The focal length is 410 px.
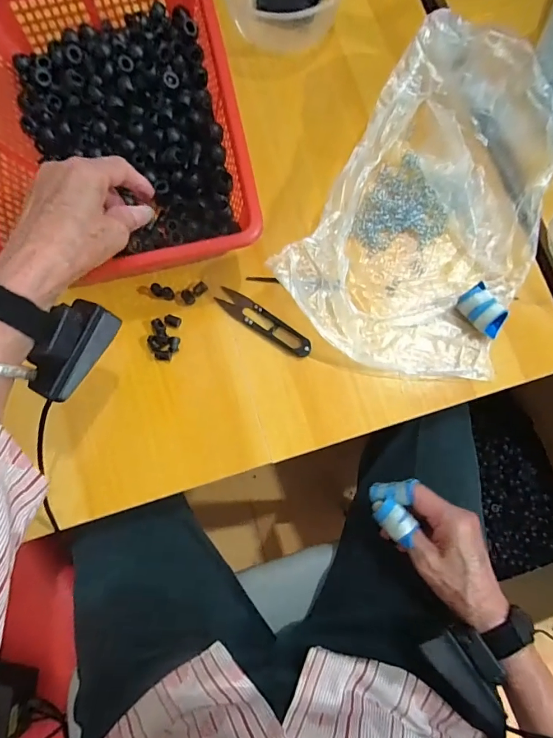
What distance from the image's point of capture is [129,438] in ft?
1.241

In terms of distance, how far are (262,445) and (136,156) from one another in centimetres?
30.1

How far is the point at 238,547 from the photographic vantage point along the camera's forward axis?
32.05 inches

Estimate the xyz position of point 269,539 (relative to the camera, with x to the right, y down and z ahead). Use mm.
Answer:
(-13, 346, 822)

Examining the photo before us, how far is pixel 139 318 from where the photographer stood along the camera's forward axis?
15.52 inches

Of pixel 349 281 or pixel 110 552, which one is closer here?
pixel 349 281

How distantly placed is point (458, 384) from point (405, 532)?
0.139m

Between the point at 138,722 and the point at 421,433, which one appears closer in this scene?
the point at 138,722

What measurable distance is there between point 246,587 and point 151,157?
18.24 inches

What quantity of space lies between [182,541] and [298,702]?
191 mm

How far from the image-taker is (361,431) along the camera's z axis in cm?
36.4

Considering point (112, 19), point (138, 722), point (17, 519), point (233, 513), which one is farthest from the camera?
point (233, 513)

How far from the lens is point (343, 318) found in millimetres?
372

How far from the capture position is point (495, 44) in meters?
0.375

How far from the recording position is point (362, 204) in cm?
40.2

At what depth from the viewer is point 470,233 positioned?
38.9 cm

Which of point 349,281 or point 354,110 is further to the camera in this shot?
point 354,110

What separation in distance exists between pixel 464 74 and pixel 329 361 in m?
0.307

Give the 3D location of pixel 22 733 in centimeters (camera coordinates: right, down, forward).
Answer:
(-30.2, 43.3, 48.1)

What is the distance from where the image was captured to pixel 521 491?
735 mm

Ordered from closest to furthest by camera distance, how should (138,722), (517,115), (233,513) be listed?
1. (138,722)
2. (517,115)
3. (233,513)

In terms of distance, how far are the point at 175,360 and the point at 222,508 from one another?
51.9 centimetres

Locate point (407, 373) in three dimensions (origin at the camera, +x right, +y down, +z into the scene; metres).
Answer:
(0.119, 0.005, 0.373)
